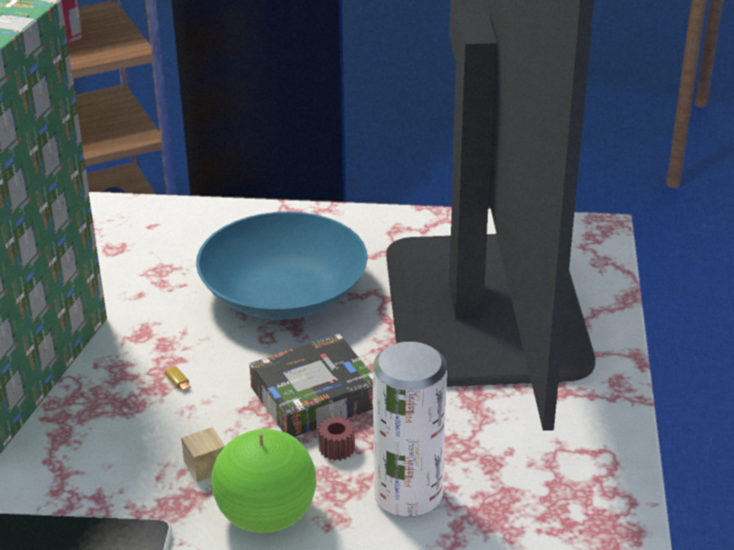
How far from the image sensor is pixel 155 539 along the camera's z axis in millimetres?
1025

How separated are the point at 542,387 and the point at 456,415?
219 mm

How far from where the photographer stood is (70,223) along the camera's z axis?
1.158 metres

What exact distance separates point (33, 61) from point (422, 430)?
0.406m

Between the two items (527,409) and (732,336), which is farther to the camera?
(732,336)

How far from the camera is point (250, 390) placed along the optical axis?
1176 mm

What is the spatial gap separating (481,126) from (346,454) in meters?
0.286

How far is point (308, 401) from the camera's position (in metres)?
1.121

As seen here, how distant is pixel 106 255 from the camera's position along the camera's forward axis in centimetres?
134.3

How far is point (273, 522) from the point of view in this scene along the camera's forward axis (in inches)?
39.66

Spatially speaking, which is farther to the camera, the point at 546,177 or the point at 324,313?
the point at 324,313

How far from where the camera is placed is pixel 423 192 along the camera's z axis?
9.654 ft

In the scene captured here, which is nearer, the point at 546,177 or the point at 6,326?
the point at 546,177

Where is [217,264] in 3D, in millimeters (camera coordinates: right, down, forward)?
(-139, -10, 1291)

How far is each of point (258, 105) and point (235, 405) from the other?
1.452m

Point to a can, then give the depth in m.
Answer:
(408, 428), 0.996 m

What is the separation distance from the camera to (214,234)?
129.9 cm

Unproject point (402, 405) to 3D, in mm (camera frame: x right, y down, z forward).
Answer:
(25, 93, 984)

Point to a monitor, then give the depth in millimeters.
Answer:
(527, 199), 973 millimeters
